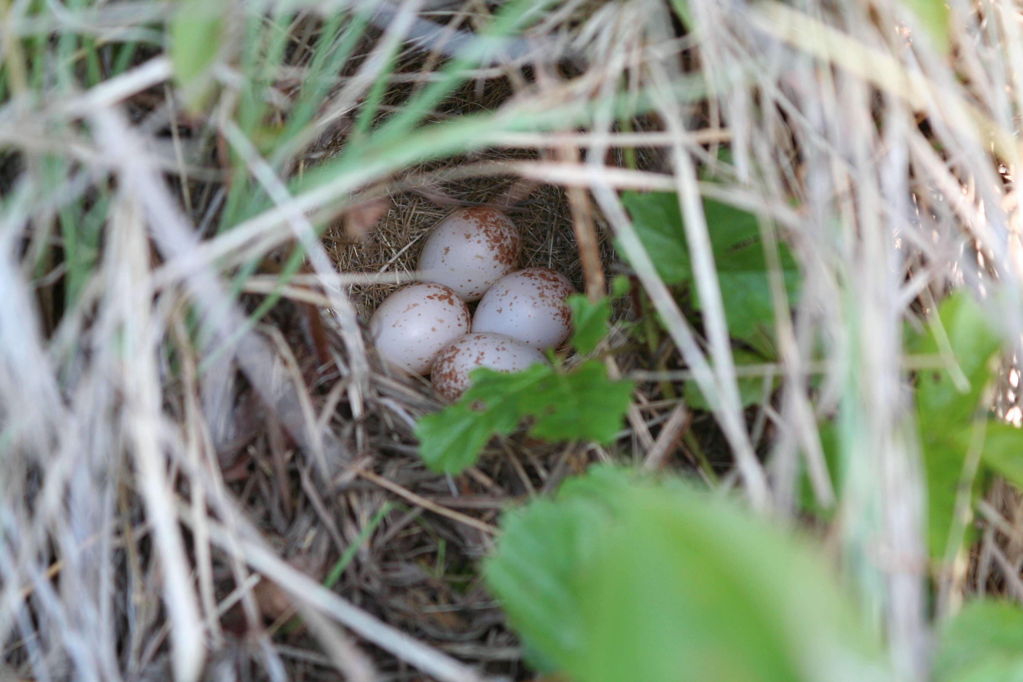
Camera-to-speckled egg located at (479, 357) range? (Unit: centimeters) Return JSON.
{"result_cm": 14.7}

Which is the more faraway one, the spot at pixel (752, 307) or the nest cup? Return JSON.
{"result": "nest cup"}

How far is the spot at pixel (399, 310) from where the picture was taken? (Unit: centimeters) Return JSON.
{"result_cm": 16.3}

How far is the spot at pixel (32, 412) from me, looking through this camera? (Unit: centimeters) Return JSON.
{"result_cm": 8.5}

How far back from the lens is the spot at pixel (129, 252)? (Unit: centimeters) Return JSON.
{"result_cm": 8.5}

